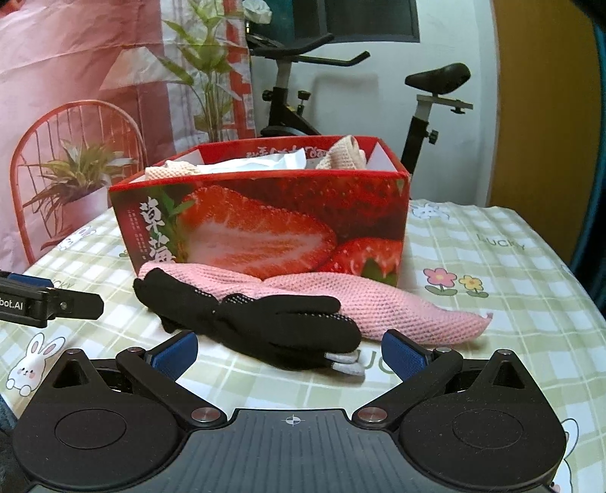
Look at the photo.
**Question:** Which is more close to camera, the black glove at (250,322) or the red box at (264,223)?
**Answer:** black glove

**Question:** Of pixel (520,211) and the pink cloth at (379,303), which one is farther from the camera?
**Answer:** pixel (520,211)

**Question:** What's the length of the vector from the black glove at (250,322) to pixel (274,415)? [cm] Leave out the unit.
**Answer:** 15.3

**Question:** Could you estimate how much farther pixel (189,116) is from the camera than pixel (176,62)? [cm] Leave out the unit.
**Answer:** 12.7

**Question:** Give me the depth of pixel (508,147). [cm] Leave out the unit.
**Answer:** 46.9

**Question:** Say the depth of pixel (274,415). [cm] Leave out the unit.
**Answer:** 5.7

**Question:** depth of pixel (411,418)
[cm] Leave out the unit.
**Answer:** 5.2

